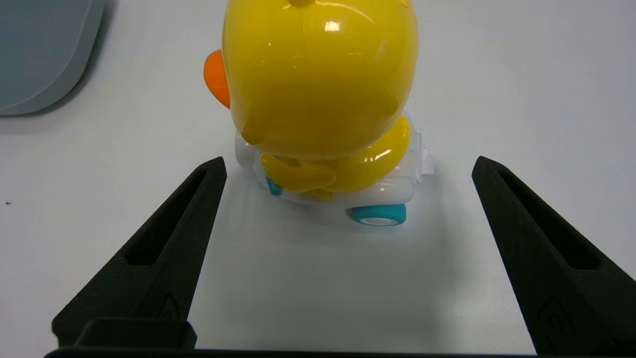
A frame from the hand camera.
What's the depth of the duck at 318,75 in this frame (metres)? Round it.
0.07 metres or so.
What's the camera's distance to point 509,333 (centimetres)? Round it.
Around 14 centimetres.
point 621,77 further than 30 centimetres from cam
No
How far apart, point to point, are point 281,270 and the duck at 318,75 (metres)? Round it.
roughly 0.12 metres
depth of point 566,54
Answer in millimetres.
185 millimetres from the camera.
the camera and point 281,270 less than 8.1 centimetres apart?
No
